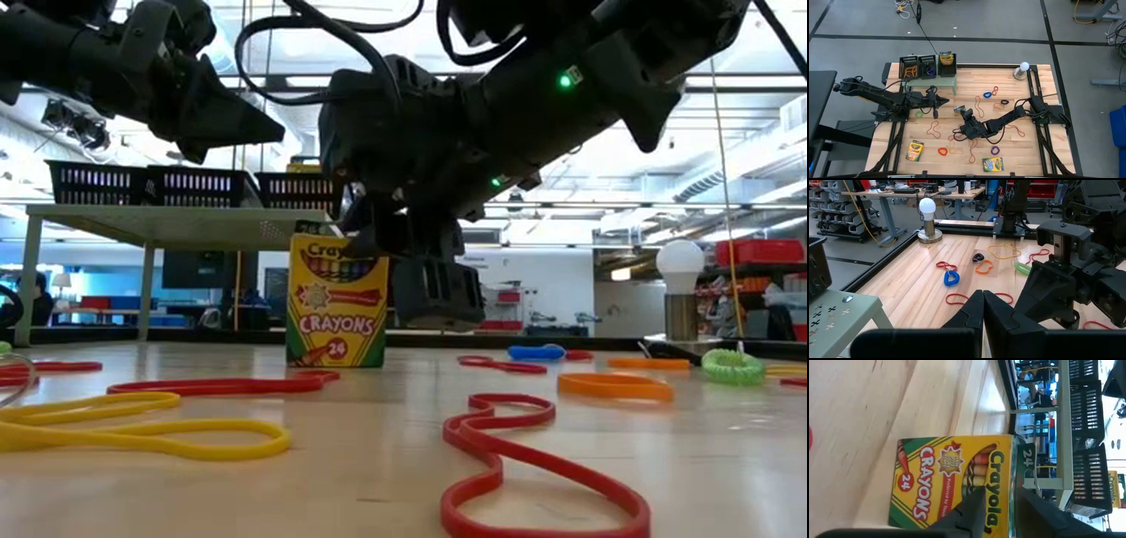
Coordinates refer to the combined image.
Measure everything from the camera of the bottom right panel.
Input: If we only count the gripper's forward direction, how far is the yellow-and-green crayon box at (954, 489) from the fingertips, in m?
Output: 0.016 m
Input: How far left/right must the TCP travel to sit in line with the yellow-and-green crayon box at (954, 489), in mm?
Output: Left by 33 mm
